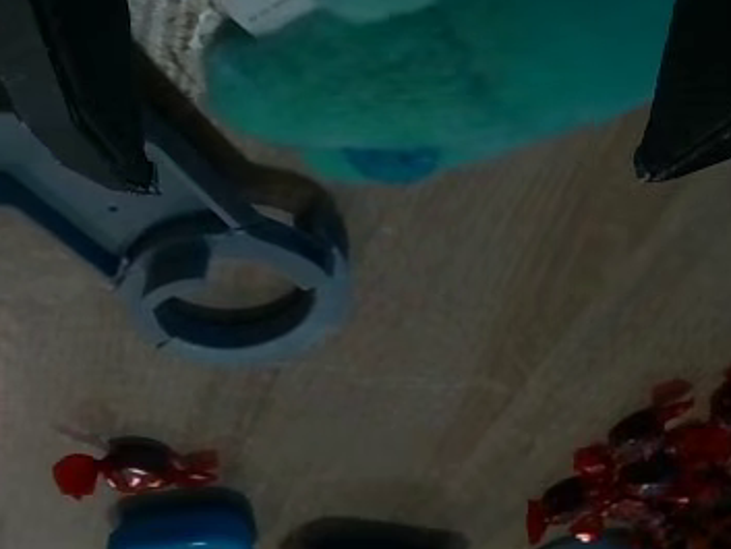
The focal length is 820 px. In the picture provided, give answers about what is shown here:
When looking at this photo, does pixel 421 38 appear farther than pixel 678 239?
No

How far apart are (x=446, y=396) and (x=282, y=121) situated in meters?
0.18

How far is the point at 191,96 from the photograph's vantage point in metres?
0.19

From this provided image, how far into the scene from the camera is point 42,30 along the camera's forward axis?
7.1cm

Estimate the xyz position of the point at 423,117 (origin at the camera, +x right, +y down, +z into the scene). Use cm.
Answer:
(1.1, -3.1, 16.1)

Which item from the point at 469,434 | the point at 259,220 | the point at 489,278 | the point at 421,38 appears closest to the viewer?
the point at 421,38

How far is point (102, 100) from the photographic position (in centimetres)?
8.5

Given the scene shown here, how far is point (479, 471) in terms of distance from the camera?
0.36 metres

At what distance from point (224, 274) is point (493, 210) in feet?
0.27

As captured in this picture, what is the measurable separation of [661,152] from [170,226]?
0.465ft

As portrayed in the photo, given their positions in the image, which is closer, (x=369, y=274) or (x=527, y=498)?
(x=369, y=274)

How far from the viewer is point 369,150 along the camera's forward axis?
6.77 inches

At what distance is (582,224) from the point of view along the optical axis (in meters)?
0.25

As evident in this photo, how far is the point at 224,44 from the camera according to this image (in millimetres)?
156

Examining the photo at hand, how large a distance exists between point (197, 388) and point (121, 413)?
0.103 ft

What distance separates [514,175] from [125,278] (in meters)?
0.11

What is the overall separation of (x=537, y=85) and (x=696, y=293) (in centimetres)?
15.7

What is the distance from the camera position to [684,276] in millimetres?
276

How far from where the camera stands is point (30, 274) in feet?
0.76

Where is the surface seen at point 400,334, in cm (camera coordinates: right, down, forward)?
(1.1, 2.1, 28.0)

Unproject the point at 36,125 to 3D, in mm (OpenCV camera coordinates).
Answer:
(-34, -15, 83)

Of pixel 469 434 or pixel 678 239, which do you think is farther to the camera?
pixel 469 434

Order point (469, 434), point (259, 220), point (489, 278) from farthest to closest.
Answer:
point (469, 434), point (489, 278), point (259, 220)
